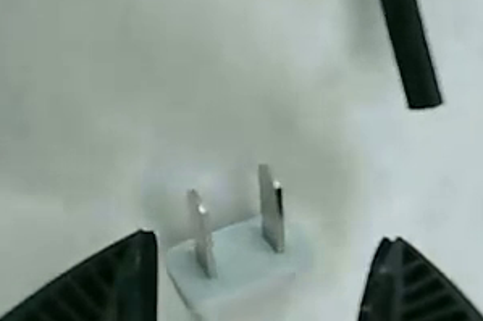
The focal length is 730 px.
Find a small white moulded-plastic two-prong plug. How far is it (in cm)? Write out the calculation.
Pixel: (233, 273)
Opposite edges: (189, 307), (309, 249)
Apparent size = √((309 - 189)² + (307 - 249)²) = 133 px
Real size ≈ 2.5 cm
Depth = focal length · real size / apparent size = 730 · 2.5 / 133 = 13.7 cm
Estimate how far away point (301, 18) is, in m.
0.112
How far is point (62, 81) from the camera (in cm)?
11.8
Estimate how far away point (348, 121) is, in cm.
12.2
